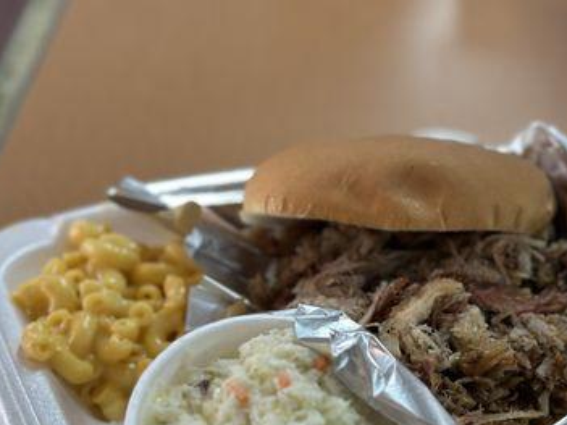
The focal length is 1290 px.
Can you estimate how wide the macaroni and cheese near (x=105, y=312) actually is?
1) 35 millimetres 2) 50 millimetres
2
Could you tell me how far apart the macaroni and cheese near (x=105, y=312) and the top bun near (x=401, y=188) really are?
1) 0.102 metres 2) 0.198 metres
1
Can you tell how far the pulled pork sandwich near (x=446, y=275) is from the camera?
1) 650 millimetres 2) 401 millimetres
2
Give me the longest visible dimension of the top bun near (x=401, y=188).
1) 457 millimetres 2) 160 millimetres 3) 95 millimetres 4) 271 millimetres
3
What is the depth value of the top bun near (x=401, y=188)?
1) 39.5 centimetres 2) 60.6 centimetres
1
